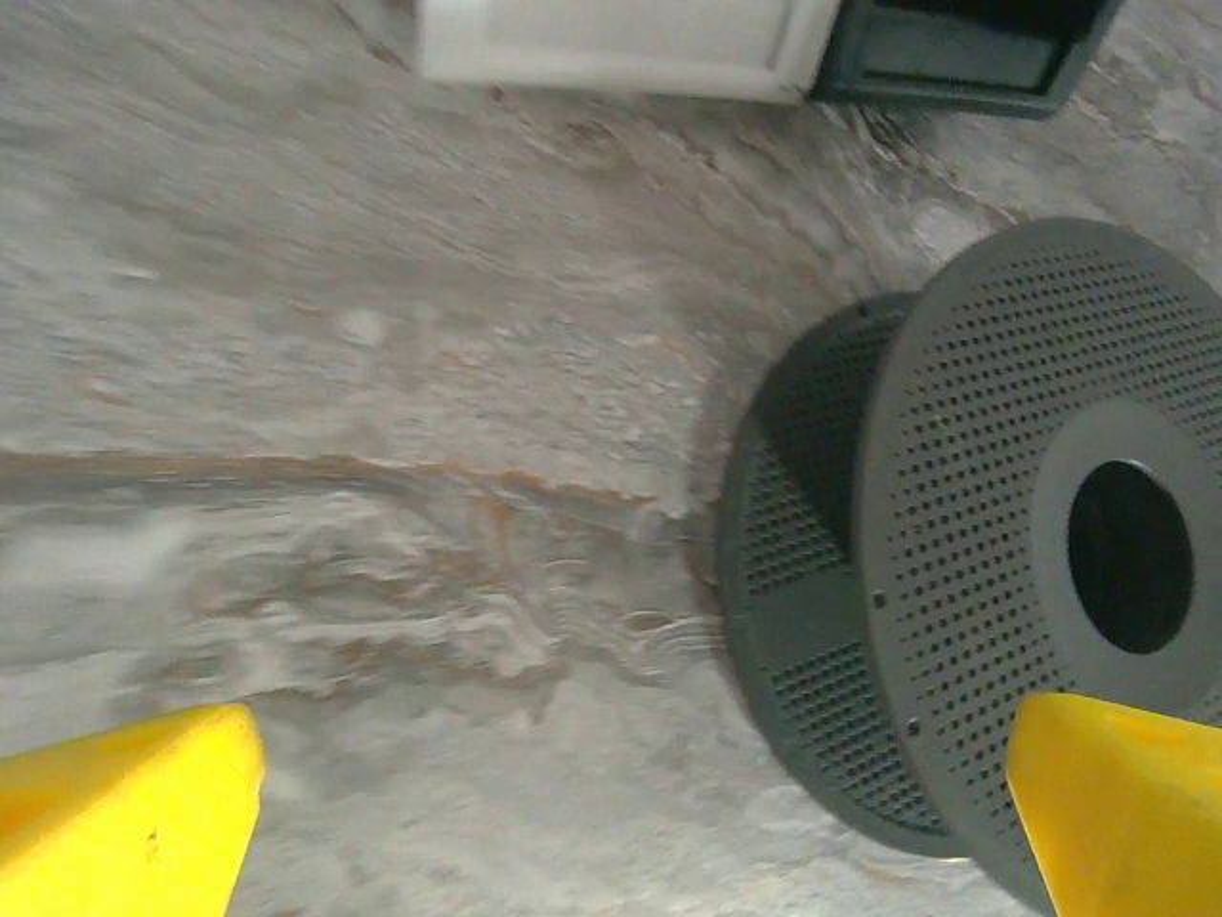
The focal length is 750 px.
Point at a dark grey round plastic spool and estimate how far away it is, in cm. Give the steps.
Position in the image: (1058, 358)
Opposite edges: (970, 249), (970, 854)
Size in the image = 854 - 249 = 605 px
True size ≈ 15.1 cm
Depth = focal length · true size / size in the image = 750 · 15.1 / 605 = 18.7 cm
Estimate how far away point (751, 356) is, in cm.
24.9
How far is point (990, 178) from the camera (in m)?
0.308
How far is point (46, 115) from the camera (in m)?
0.180
